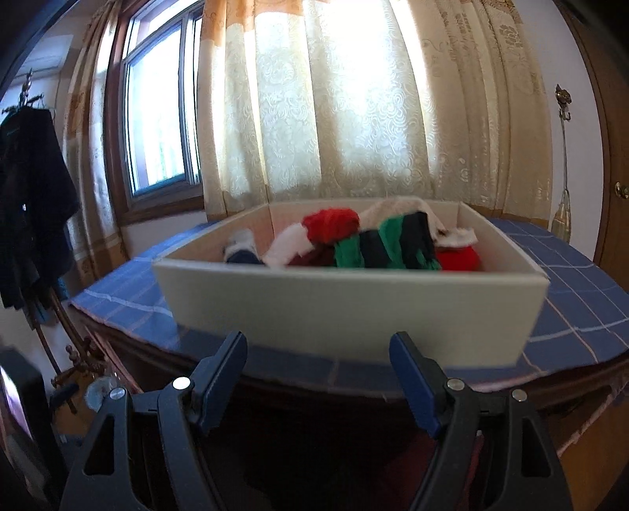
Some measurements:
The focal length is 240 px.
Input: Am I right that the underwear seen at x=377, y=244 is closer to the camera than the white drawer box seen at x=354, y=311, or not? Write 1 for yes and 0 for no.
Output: 0
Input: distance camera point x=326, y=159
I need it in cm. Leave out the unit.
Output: 61.1
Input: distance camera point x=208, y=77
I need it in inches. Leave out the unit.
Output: 21.1
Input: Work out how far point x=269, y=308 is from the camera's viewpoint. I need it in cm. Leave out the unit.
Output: 18.4
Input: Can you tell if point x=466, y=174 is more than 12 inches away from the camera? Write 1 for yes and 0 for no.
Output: 1
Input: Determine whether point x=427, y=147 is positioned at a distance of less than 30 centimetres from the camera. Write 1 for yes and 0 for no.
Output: 0
